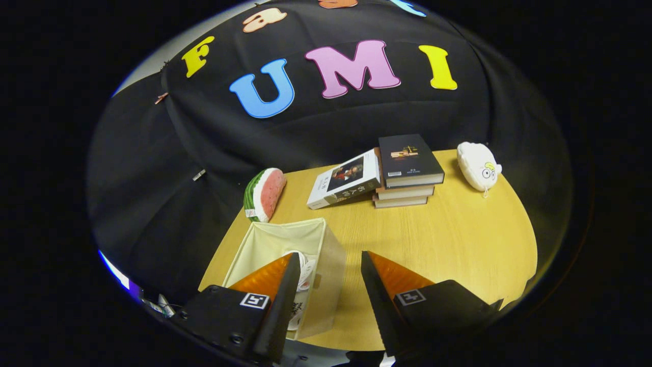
distance camera to the watermelon toy at 265,194:
59 centimetres.
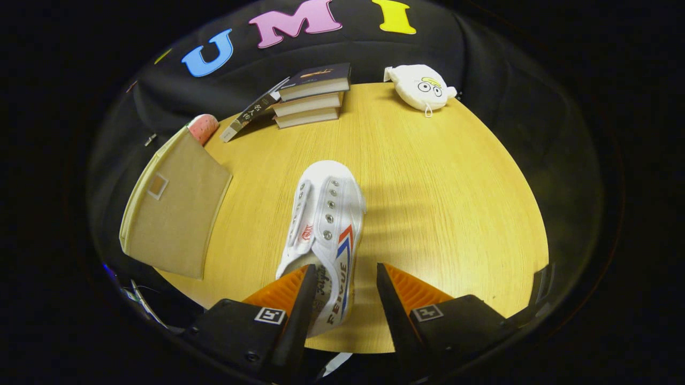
distance camera to the white canvas shoe at 327,224:
16 centimetres.
